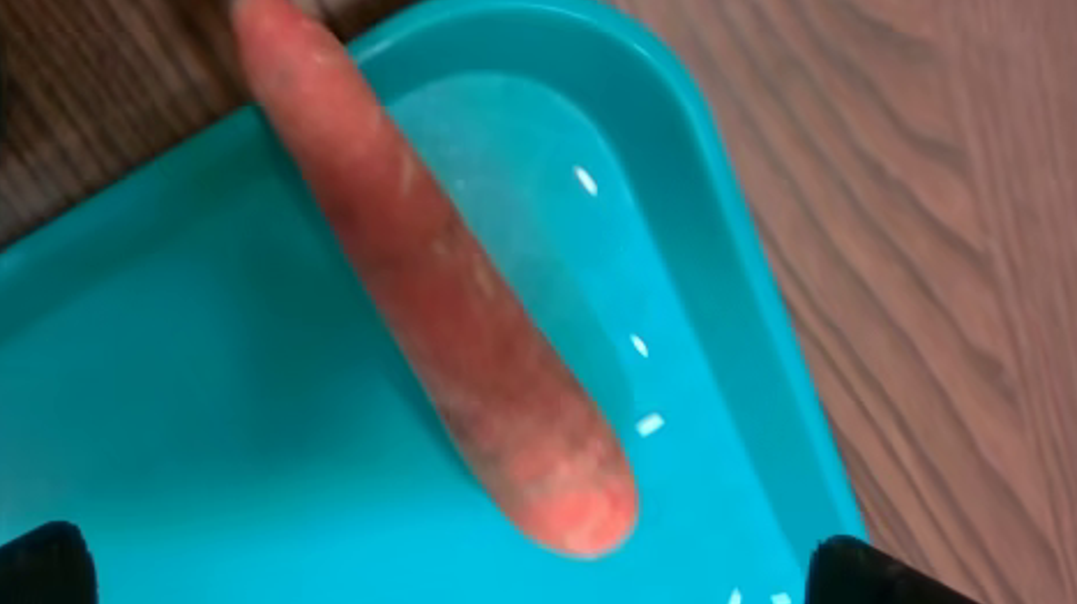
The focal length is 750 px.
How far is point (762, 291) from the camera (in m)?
0.17
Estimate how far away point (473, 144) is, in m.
0.15
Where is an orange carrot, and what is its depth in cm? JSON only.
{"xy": [524, 418], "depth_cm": 13.9}
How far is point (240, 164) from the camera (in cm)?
13.0
